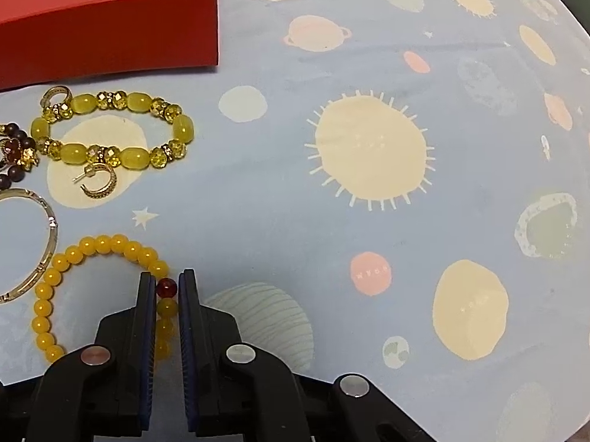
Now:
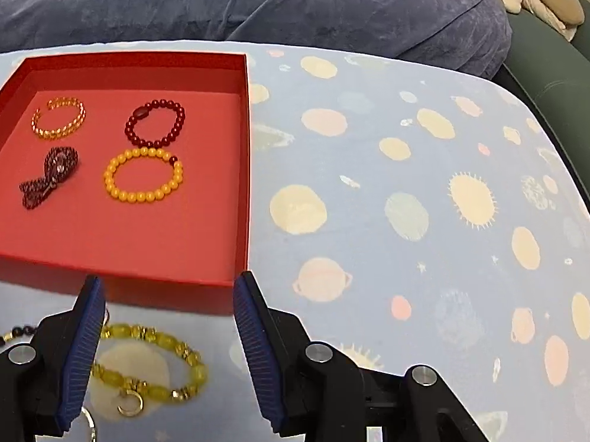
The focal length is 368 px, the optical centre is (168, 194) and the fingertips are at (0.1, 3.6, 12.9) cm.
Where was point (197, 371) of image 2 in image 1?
[180, 125]
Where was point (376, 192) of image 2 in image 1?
out of view
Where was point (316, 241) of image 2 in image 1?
[301, 5]
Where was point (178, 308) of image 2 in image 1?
[150, 70]
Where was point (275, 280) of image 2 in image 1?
[262, 35]
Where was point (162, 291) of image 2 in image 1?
[129, 21]
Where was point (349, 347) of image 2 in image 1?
[366, 95]
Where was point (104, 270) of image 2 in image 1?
[60, 8]
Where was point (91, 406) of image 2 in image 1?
[49, 193]
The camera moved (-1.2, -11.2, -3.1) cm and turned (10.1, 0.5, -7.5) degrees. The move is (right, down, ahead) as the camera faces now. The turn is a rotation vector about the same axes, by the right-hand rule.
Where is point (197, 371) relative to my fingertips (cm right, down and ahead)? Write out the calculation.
In image 1: (180, 125)
Lens distortion: too large to triangulate
Depth by eye: about 20.9 cm
Right of the camera: about 1.8 cm
Down from the camera: about 11.0 cm
From the fingertips = (right, down, depth) - fingertips = (1.8, 11.0, 20.9) - (0.1, 3.6, 12.9) = (1.7, 7.4, 8.0) cm
Between the fingers? no
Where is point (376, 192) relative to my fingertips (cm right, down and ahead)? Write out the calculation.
In image 1: out of view, so can't triangulate
Depth by eye: about 28.5 cm
Right of the camera: about 18.2 cm
Down from the camera: about -0.2 cm
From the fingertips = (right, down, depth) - fingertips = (18.2, -0.2, 28.5) - (0.1, 3.6, 12.9) = (18.1, -3.8, 15.6) cm
Between the fingers? no
